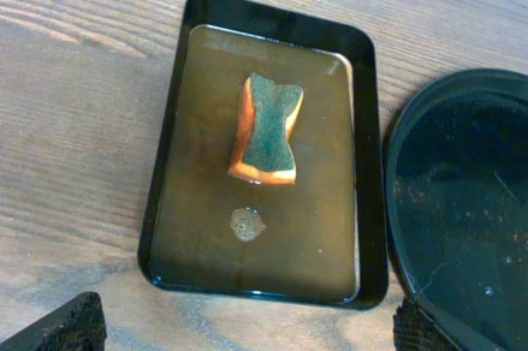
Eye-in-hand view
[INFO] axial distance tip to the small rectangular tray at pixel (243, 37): 13.5 in
